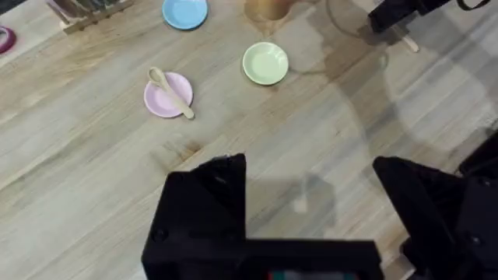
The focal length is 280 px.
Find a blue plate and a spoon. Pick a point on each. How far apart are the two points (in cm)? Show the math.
Blue plate: at (184, 12), depth ≈ 50.8 cm
Spoon: at (156, 75), depth ≈ 47.1 cm
Offset across the image ≈ 12.7 cm
Depth offset = 50.8 - 47.1 = 3.7 cm
Straight-line distance = √(offset across the image² + depth offset²) = √(12.7² + 3.7²) = 13.2 cm
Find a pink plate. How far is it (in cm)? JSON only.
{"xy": [161, 108], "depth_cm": 46.8}
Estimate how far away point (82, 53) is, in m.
0.49
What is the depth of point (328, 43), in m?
0.51
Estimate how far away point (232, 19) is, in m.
0.51
